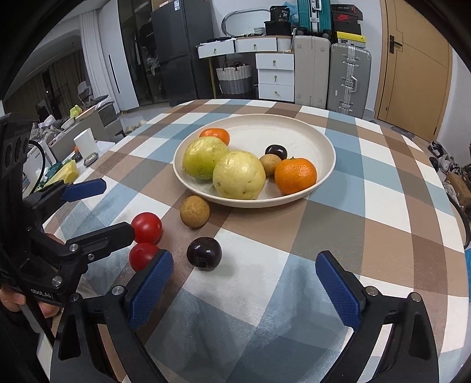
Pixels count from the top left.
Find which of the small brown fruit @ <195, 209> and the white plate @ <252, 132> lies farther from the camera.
The white plate is further away.
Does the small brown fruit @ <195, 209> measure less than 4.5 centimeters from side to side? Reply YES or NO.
YES
